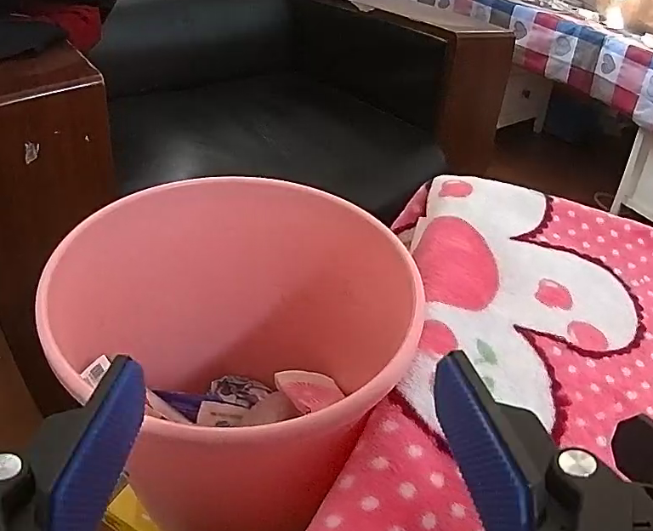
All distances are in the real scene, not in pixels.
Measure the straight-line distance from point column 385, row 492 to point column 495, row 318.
They're about 15.6 cm apart.

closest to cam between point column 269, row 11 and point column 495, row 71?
Point column 495, row 71 is closest.

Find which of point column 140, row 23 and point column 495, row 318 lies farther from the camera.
It's point column 140, row 23.

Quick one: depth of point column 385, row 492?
Close to 22.1 cm.

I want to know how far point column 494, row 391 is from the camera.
I'd say 28.7 cm.

